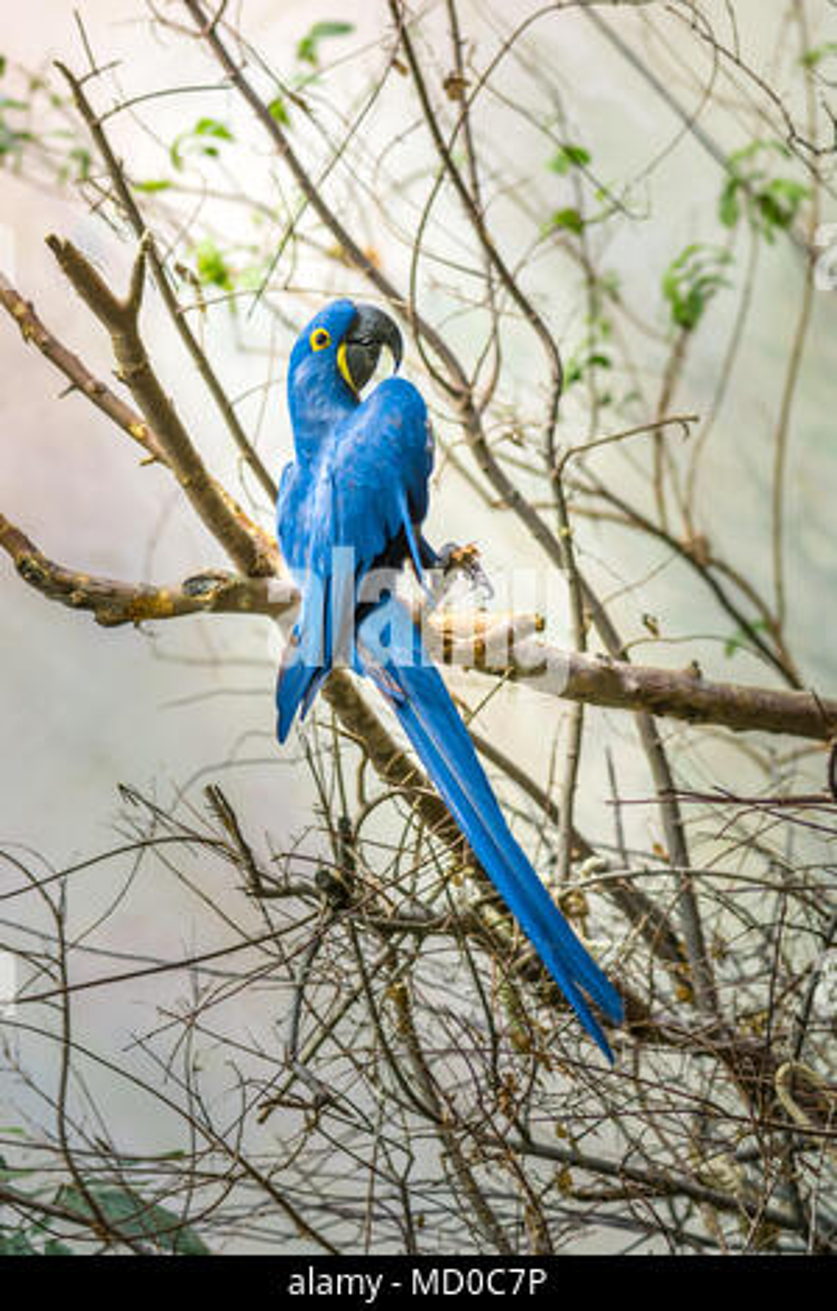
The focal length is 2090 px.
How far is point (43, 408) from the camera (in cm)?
278.7
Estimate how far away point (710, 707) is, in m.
2.46
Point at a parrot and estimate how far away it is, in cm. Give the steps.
Pixel: (372, 623)
Opposite edges: (299, 338), (606, 1058)
Span in pixels = √((606 − 299)² + (1058 − 338)²) = 783 px
Real span ≈ 80.0 cm
Distance = focal length × real span ÷ span in pixels = 2090 × 80.0 ÷ 783 = 213.5 cm
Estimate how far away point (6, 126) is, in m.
2.82
